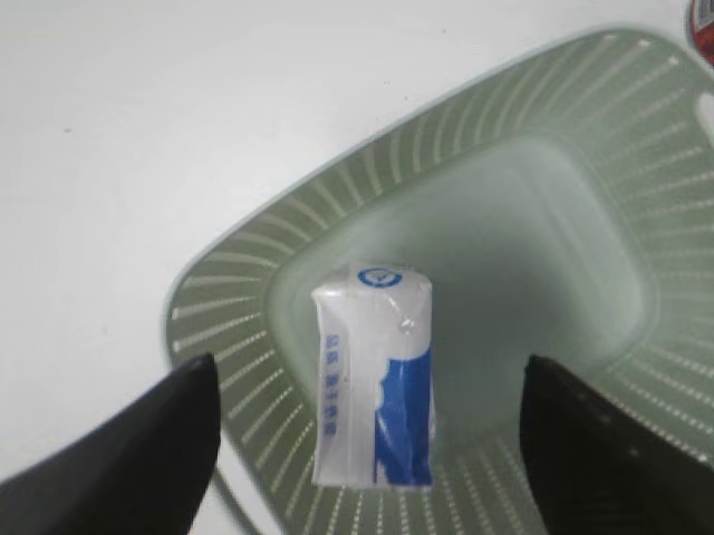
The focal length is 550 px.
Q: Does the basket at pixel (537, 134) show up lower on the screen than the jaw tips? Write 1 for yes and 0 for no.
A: 0
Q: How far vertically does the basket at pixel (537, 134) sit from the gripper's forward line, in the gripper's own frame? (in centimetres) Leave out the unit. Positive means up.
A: 3.3
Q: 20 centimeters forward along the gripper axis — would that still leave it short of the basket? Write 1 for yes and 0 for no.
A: 0
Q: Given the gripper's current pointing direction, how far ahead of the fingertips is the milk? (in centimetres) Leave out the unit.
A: 4.5
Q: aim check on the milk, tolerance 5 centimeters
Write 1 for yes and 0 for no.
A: 1
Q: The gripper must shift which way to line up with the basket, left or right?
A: right
